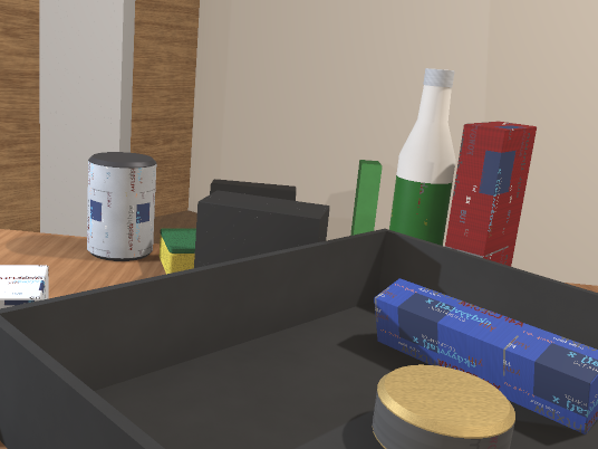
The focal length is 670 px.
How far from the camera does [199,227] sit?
0.627m

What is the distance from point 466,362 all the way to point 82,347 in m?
0.285

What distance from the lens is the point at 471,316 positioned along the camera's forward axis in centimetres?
53.0

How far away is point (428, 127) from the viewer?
71.6cm

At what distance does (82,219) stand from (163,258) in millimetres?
1607

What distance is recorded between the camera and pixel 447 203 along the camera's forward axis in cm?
73.8

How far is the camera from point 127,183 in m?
0.703

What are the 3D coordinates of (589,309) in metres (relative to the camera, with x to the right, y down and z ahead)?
(0.226, 0.067, 0.545)

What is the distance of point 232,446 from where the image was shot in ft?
1.353

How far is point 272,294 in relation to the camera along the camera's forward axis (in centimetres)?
56.7

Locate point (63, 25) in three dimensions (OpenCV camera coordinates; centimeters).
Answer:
(-73.9, -62.4, 205.6)

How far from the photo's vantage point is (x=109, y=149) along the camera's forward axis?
2.155 metres

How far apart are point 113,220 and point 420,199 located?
0.328m

